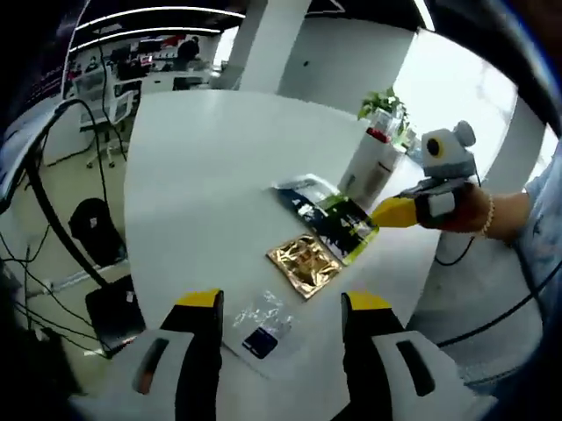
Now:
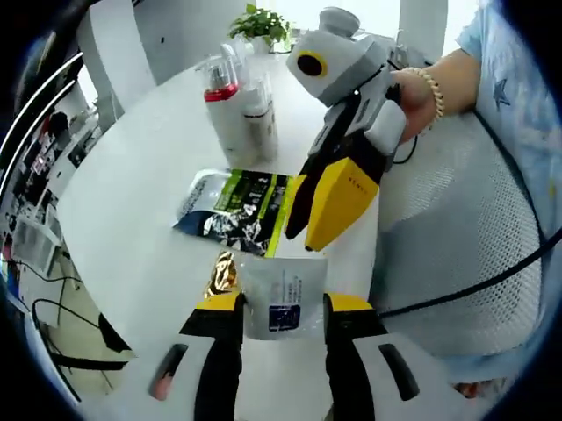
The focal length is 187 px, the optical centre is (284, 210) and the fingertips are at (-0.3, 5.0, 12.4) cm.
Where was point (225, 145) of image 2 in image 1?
[352, 171]
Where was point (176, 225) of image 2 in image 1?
[273, 189]
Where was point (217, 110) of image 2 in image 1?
[368, 144]
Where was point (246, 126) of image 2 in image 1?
[374, 170]
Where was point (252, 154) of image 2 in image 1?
[359, 194]
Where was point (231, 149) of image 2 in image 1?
[354, 177]
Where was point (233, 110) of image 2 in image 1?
[376, 153]
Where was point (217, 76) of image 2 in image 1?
[384, 123]
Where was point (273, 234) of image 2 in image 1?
[353, 252]
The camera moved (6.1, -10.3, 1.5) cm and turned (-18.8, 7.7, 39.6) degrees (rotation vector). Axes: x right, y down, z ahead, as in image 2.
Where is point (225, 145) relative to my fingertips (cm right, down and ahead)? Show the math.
In image 1: (352, 171)
Lens distortion: small
Corrected for the turn = (352, 171) rotated by (18.8, -7.7, -39.6) degrees = (268, 74)
Shift in y = 74 − 145 = -71 px
Pixels from centre = 74 − 210 = -136 px
Depth = (focal length × move down − pixels from centre × move ahead) ÷ shift = (187 × (-10.3) − (-136) × 1.5) ÷ (-71) = (-1926.1 − (-204)) ÷ (-71) = -1722.1 ÷ (-71) = 24.3 cm
Right of the camera ≈ -8.4 cm
Down from the camera ≈ -9.3 cm
Offset = (right, down, depth) − fingertips = (-8.4, -9.3, 24.3) − (-0.3, 5.0, 12.4) = (-8.1, -14.3, 11.9) cm
Between the fingers? no
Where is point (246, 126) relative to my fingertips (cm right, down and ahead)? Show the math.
In image 1: (374, 170)
Lens distortion: too large to triangulate
Estimated depth ≈ 22.5 cm
Right of the camera ≈ -5.0 cm
Down from the camera ≈ -11.1 cm
Offset = (right, down, depth) − fingertips = (-5.0, -11.1, 22.5) − (-0.3, 5.0, 12.4) = (-4.7, -16.1, 10.1) cm
Between the fingers? no
